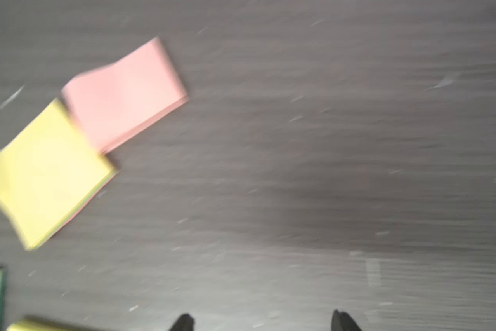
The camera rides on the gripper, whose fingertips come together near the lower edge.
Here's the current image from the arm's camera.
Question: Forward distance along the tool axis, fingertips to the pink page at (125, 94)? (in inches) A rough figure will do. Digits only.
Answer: 5

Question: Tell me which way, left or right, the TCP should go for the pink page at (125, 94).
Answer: left

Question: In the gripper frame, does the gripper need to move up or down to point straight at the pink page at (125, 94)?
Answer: up

